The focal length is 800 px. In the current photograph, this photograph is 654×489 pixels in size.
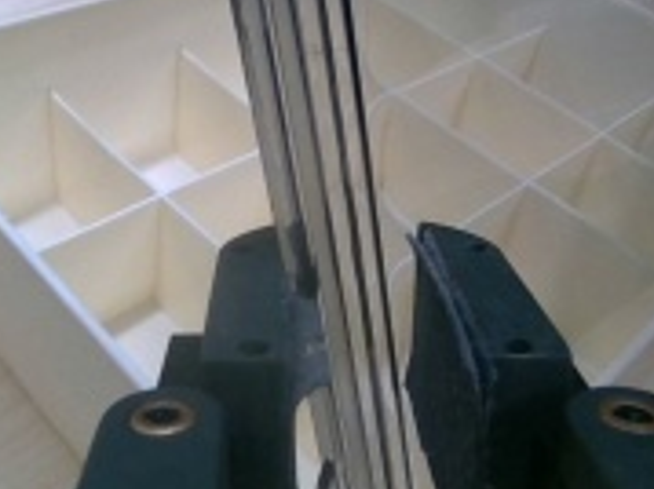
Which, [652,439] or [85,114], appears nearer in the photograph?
[652,439]

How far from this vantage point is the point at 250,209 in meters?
0.281

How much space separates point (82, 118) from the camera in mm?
283

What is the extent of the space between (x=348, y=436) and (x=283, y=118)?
1.53 inches

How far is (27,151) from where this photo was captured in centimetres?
27.2

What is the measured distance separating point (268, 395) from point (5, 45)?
21.0 centimetres

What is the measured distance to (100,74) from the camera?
28.0 centimetres

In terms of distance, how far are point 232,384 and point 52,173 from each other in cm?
22.9

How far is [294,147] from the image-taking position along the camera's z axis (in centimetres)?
7.9

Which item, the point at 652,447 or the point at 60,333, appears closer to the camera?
the point at 652,447

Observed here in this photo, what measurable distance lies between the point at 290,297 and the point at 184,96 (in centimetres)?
23.7

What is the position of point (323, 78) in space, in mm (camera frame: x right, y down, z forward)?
(0, -16, 77)

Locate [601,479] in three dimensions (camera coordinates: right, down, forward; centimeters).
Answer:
(2.2, 1.9, 6.6)

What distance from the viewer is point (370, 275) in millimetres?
85

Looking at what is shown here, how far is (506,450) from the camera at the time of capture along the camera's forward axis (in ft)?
0.260

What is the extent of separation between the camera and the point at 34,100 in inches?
10.44

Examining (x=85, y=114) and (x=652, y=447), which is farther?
(x=85, y=114)

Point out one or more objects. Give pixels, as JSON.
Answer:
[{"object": "lid", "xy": [633, 133]}]
